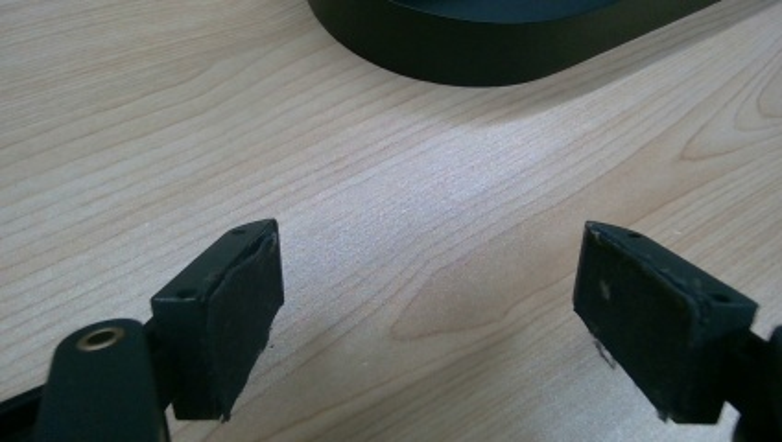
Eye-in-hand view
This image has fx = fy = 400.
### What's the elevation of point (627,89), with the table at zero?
about 0.0 cm

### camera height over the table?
about 11.8 cm

